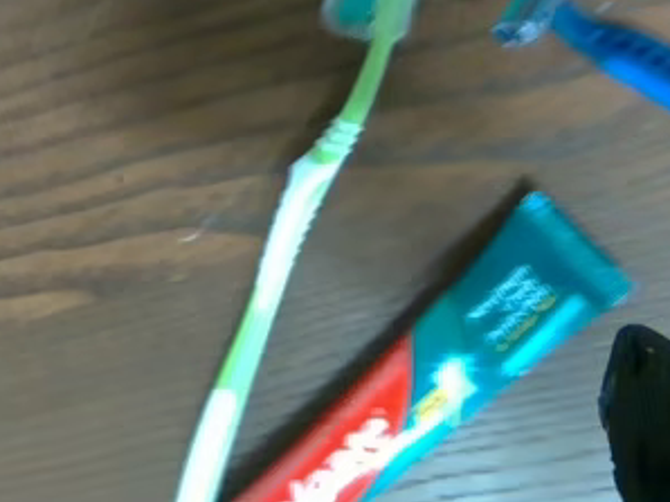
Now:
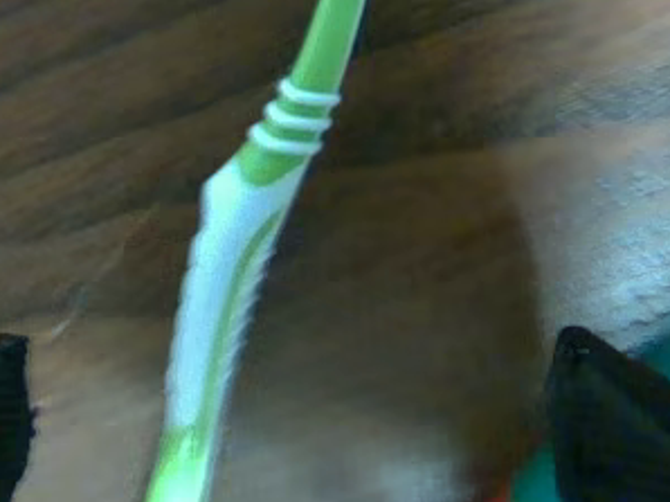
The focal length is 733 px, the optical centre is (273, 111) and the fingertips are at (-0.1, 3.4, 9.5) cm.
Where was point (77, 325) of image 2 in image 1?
[203, 235]
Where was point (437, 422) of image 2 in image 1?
[391, 276]
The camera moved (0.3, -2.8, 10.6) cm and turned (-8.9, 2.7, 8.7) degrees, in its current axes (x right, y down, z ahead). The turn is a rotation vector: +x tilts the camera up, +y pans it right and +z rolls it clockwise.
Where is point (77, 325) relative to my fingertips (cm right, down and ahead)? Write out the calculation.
In image 1: (203, 235)
Lens distortion: small
Without the rotation = (203, 235) rotated by (8.9, -2.7, -8.7) degrees = (180, 132)
Shift in y = 132 - 325 = -193 px
Pixels from centre = 132 - 111 = 21 px
Depth = (focal length * move down - pixels from centre * move ahead) / shift = (733 * (-2.8) - 21 * 10.6) / (-193) = (-2052.4 - 222.6) / (-193) = -2275 / (-193) = 11.8 cm
Right of the camera = (x - centre x) * depth / focal length = (77 - 273) * 11.8 / 733 = -3.2 cm
Down from the camera = (y - centre y) * depth / focal length = (325 - 111) * 11.8 / 733 = 3.4 cm
Offset = (right, down, depth) - fingertips = (-3.2, 3.4, 11.8) - (-0.1, 3.4, 9.5) = (-3.1, 0.0, 2.3) cm
Between the fingers? no
